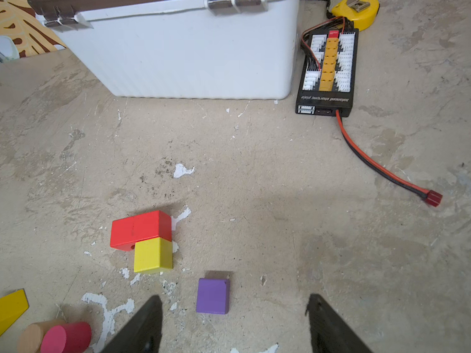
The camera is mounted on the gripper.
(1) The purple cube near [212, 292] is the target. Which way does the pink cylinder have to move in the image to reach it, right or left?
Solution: Right
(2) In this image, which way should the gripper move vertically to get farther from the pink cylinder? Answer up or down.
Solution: Up
